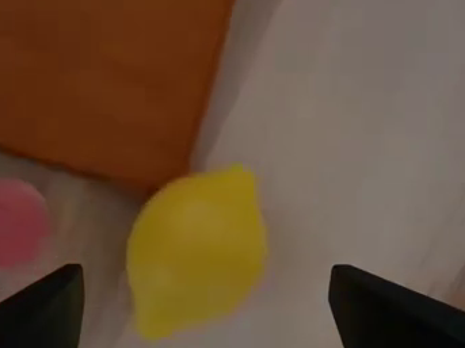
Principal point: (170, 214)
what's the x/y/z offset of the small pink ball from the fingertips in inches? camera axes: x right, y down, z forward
-2.5, -0.7, 1.2

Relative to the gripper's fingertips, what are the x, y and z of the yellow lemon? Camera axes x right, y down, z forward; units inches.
-0.1, -0.5, 0.6

